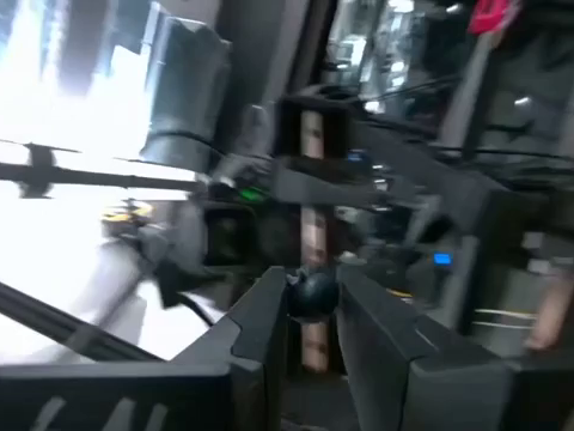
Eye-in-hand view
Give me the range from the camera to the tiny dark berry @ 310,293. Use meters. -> Estimated at 0.098 m.
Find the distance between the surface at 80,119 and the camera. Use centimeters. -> Maybe 203.0 cm.
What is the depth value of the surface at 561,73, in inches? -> 127.5 in, roughly.
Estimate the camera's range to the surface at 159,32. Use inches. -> The depth is 96.6 in.
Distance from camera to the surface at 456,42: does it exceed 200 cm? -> Yes
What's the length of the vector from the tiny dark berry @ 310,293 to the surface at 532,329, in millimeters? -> Estimated: 576 mm.
